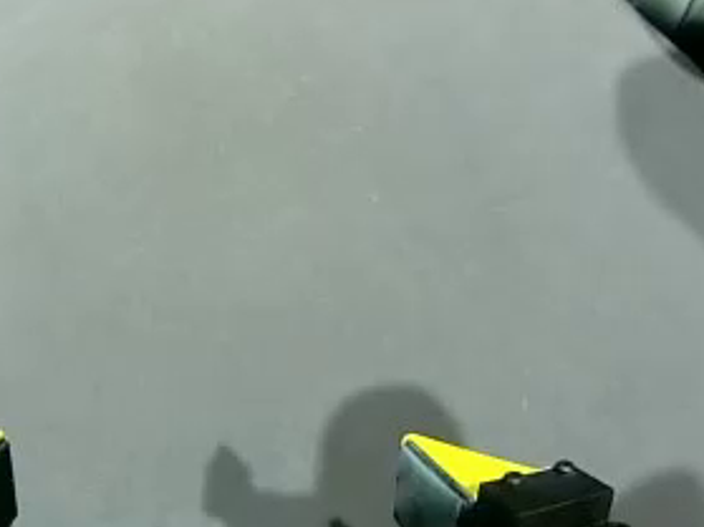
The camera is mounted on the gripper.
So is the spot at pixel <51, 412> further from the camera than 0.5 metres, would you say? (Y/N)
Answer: N
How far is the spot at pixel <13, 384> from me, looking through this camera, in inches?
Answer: 10.5 inches
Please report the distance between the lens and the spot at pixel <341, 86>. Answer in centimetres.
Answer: 34.9 centimetres
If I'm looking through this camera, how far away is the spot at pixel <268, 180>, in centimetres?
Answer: 32.1 centimetres
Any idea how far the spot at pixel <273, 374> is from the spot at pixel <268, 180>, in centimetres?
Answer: 11.8 centimetres
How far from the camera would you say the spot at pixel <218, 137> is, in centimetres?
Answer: 33.1 centimetres
